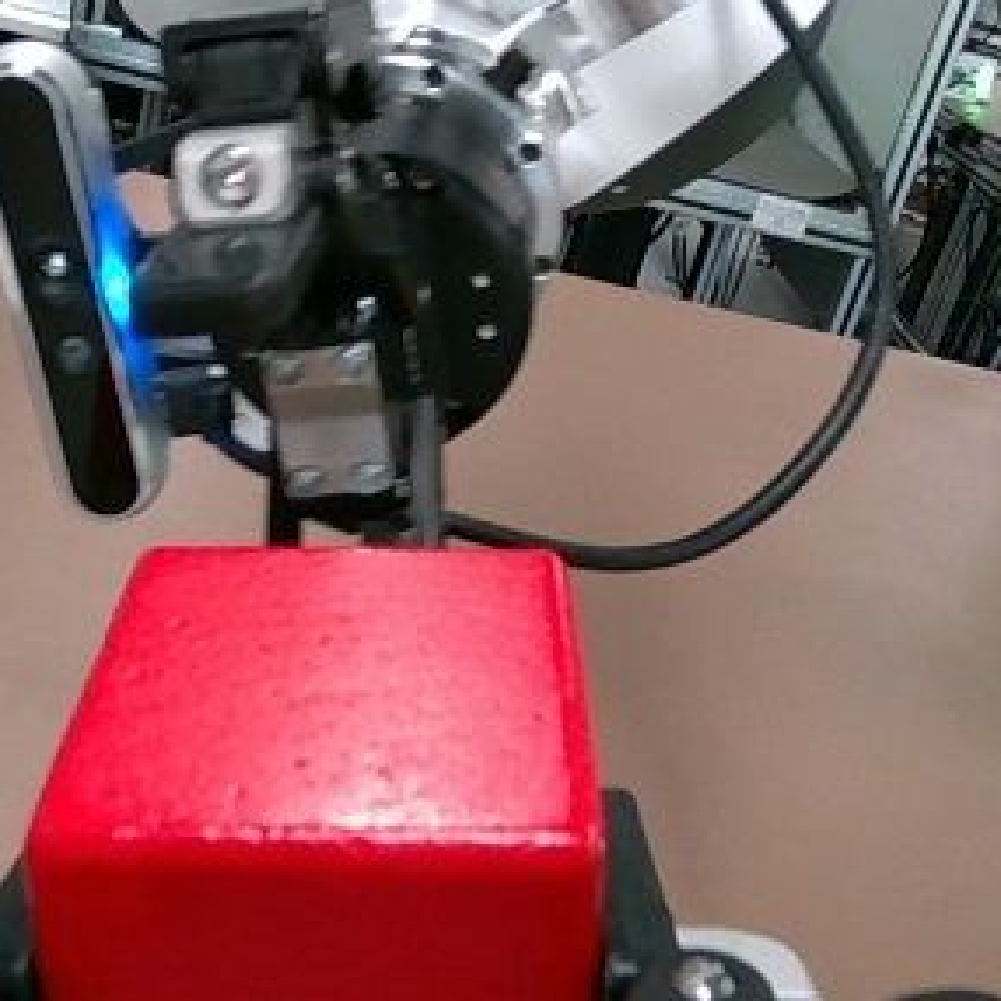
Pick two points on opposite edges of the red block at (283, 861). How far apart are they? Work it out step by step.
Actual size ~ 4.8 cm
Edge pixels: (26, 861), (600, 861)
Size in pixels = 600 - 26 = 574 px
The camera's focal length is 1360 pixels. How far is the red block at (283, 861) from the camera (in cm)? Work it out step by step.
Depth = focal length * actual size / size in pixels = 1360 * 4.8 / 574 = 11.4 cm
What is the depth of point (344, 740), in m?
0.123
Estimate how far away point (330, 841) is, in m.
0.112
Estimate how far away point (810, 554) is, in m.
0.933
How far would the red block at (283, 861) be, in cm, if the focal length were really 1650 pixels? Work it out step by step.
Depth = focal length * actual size / size in pixels = 1650 * 4.8 / 574 = 13.8 cm
